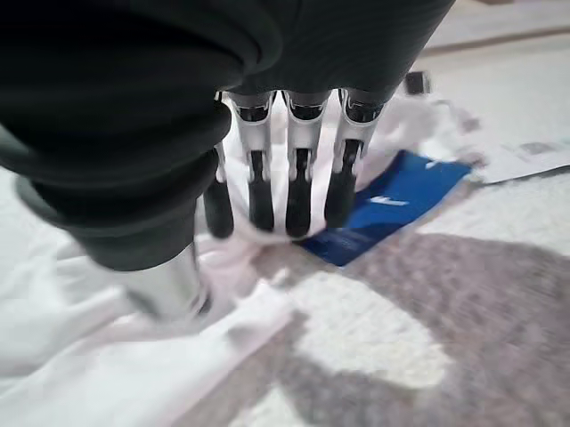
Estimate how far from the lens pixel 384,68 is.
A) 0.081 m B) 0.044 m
A) 0.081 m
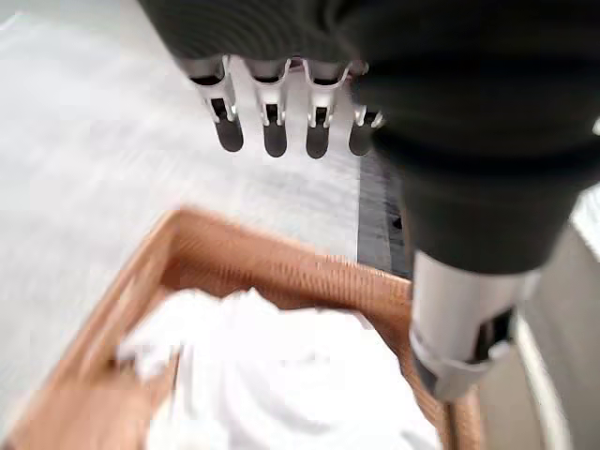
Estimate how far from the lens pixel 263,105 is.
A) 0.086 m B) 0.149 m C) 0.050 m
B) 0.149 m
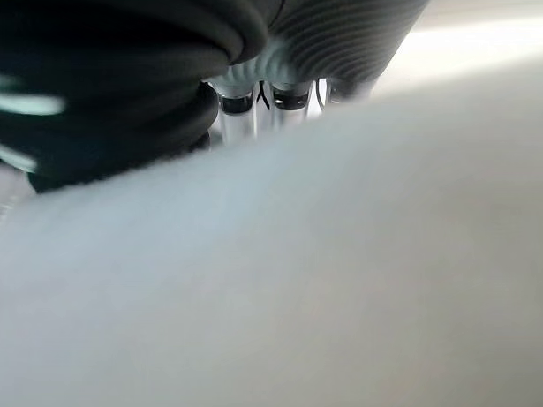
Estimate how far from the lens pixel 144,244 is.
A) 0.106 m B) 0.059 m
B) 0.059 m
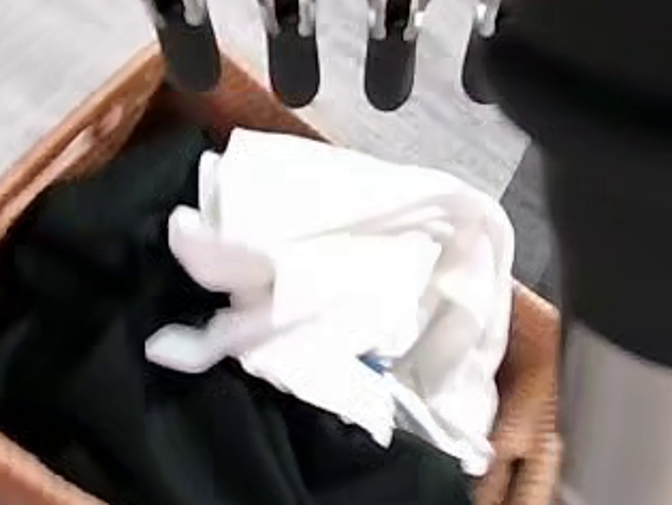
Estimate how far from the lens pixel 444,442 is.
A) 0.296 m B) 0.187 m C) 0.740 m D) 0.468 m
D) 0.468 m
